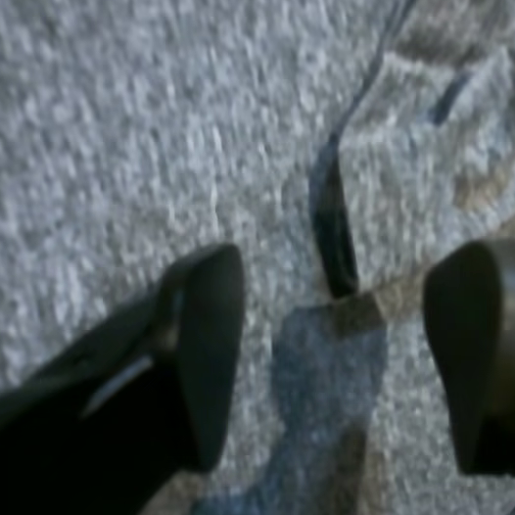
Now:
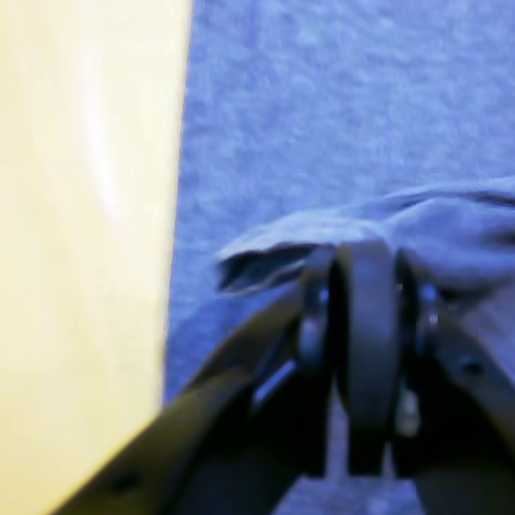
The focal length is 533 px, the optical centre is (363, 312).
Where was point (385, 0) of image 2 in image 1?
out of view
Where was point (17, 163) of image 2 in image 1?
out of view
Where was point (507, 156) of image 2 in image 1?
[242, 143]
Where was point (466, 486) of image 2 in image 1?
on the gripper
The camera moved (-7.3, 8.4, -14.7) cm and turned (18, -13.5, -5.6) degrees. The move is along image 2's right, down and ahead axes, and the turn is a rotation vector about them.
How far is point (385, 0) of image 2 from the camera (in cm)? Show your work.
Match in image 1: out of view, so can't triangulate
Estimated depth: about 27.6 cm
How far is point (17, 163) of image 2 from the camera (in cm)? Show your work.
Match in image 1: out of view, so can't triangulate
Estimated depth: about 21.3 cm
